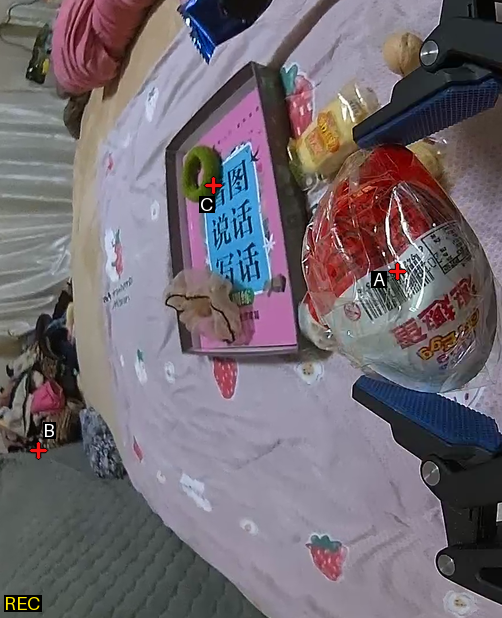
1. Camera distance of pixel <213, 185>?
around 16.6 inches
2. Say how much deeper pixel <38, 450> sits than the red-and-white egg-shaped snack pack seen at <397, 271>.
around 54.1 inches
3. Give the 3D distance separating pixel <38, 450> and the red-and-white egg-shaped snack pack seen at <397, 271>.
around 75.3 inches
